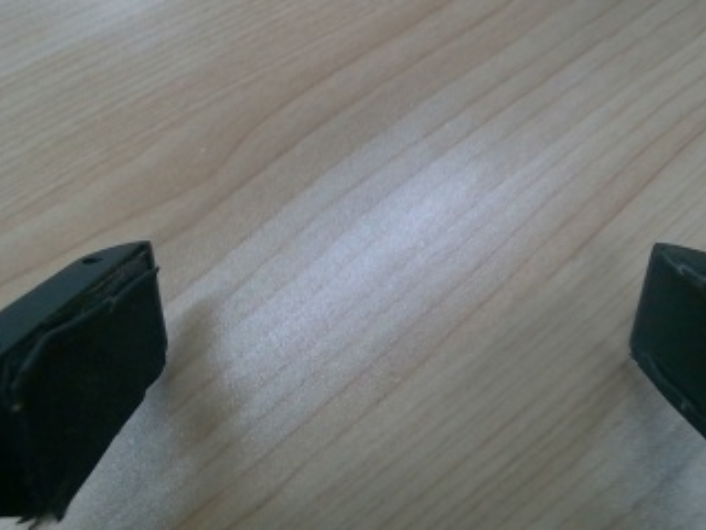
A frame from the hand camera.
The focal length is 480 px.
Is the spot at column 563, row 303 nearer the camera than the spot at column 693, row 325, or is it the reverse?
The spot at column 693, row 325

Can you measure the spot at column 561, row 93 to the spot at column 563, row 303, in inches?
2.3 in

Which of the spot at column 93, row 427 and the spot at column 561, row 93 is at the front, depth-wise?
The spot at column 93, row 427

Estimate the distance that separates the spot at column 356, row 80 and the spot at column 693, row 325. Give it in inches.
3.8 in

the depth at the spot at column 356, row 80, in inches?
5.0 in

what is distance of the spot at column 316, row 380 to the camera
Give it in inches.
3.9 in

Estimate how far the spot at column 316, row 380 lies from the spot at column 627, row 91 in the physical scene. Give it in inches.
4.3 in

